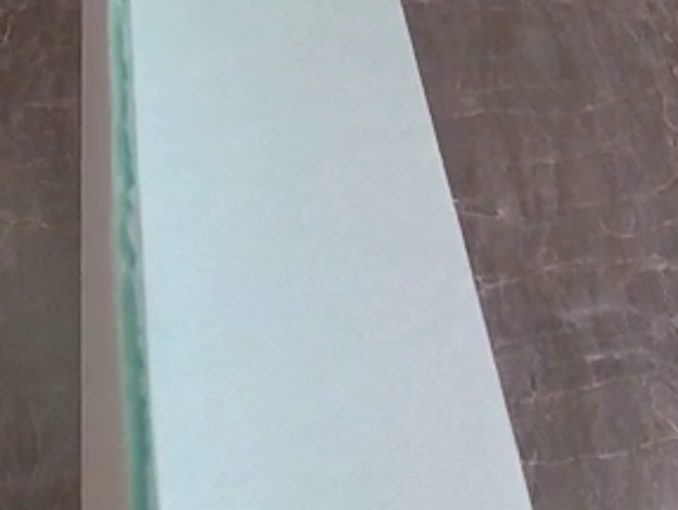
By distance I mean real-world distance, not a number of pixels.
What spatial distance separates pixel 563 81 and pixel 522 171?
1.42 inches

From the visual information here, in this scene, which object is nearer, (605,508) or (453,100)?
(605,508)

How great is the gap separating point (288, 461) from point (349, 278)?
2.2 centimetres

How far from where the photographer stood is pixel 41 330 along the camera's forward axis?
0.239m

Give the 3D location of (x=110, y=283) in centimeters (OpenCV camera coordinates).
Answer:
(-2.2, 0.3, 8.9)

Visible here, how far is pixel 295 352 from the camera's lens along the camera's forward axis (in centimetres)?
8.6

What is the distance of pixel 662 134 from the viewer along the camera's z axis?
0.927 ft

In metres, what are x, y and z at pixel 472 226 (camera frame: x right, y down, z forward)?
(0.037, -0.007, 0.263)

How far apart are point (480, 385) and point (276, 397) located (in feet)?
0.066

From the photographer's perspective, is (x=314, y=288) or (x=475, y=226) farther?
(x=475, y=226)

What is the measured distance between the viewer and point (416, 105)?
11.2 centimetres

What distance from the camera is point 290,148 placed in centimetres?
10.3

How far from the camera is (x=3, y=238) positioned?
25.0 cm

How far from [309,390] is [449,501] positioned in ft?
0.052

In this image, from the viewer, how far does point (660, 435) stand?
23.8 centimetres

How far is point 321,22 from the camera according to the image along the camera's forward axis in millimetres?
118

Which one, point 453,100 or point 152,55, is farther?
point 453,100
